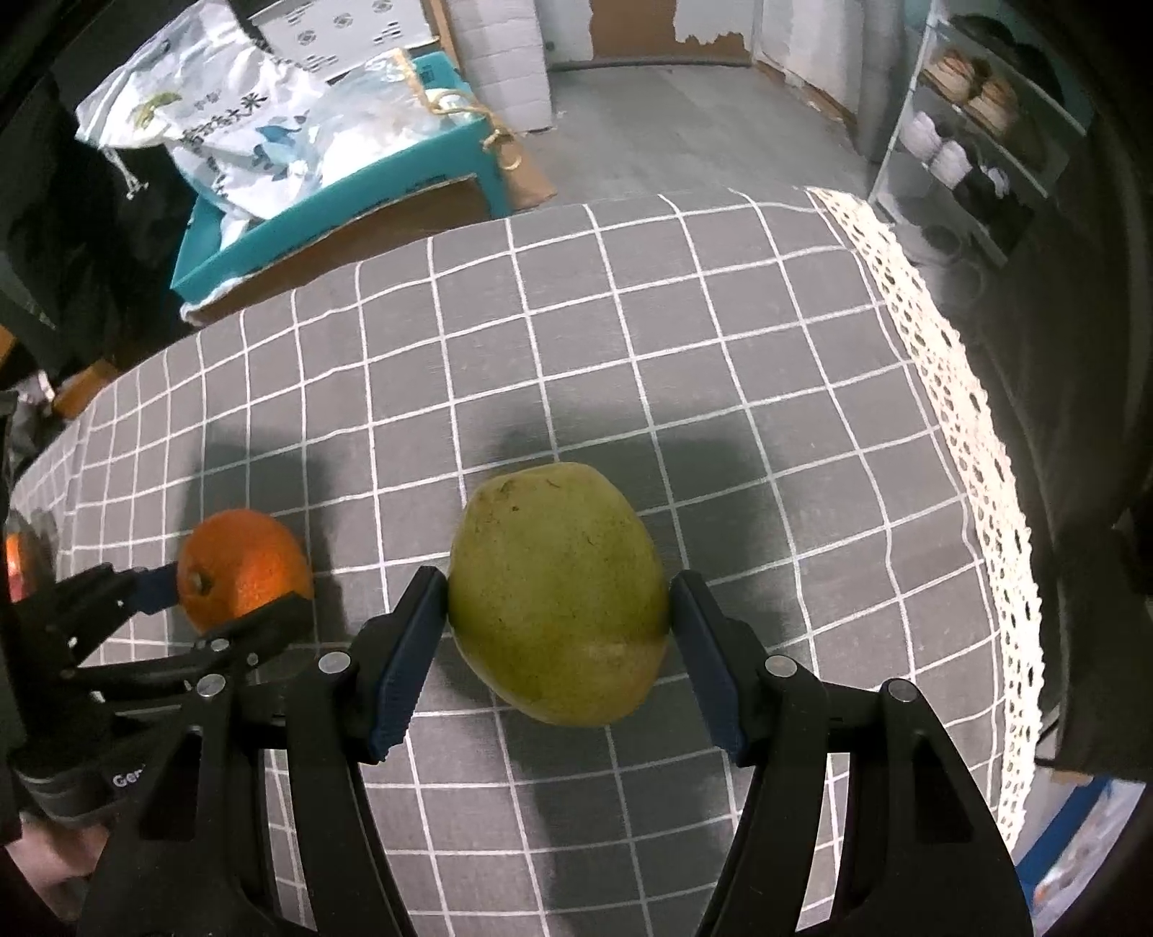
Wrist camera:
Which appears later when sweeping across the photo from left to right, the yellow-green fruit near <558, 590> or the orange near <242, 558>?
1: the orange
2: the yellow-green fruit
2
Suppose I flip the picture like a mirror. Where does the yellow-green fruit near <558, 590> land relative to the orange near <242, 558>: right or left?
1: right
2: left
2
